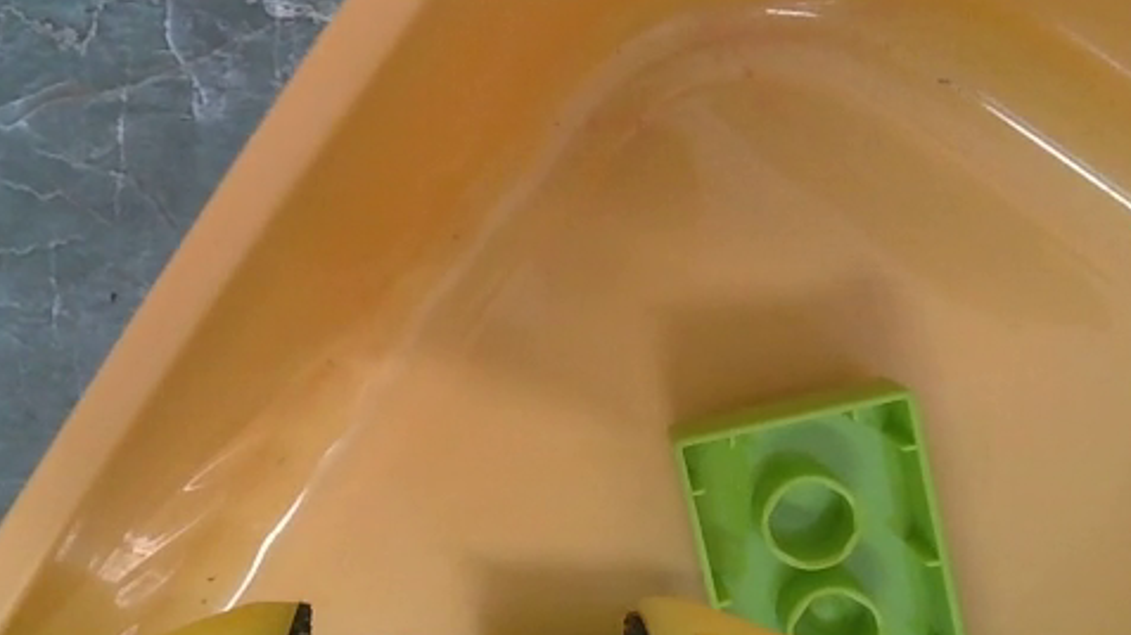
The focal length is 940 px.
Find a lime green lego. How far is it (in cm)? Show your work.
Position in the image: (814, 517)
Opposite edges: (709, 594), (941, 544)
Apparent size = √((941 − 709)² + (594 − 544)²) = 237 px
Real size ≈ 3.1 cm
Distance = focal length × real size ÷ apparent size = 940 × 3.1 ÷ 237 = 12.3 cm
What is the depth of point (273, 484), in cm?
14.4
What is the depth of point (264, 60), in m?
0.142
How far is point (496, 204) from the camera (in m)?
0.134
